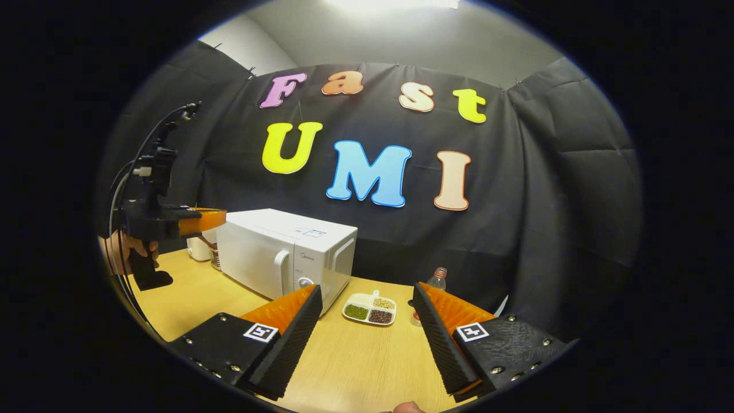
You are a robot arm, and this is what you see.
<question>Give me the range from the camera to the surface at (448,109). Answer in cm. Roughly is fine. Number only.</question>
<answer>69</answer>
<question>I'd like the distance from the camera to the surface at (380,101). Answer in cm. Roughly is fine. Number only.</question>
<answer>75</answer>
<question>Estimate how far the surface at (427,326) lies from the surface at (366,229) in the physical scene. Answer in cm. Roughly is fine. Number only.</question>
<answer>67</answer>
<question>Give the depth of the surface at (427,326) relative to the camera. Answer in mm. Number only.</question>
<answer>96</answer>
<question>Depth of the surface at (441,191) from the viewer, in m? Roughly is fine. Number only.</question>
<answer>0.71</answer>
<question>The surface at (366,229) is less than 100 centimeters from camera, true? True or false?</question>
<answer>True.</answer>
